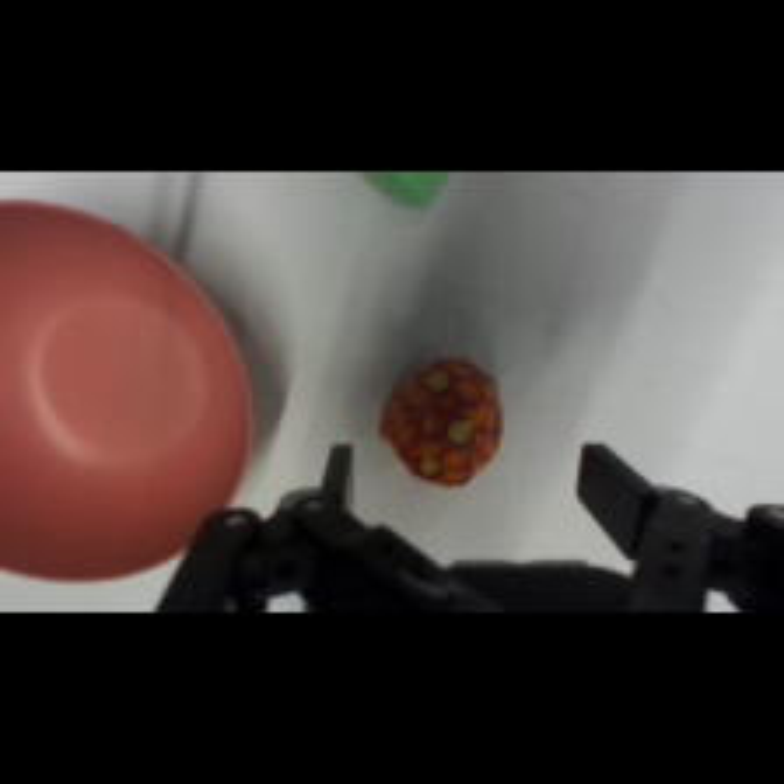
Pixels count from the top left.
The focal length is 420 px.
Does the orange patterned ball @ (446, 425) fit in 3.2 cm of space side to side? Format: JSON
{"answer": false}

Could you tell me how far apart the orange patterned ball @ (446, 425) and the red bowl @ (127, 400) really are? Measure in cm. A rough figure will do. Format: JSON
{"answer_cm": 18}

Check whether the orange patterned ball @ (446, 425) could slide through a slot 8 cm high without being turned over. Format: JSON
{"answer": true}

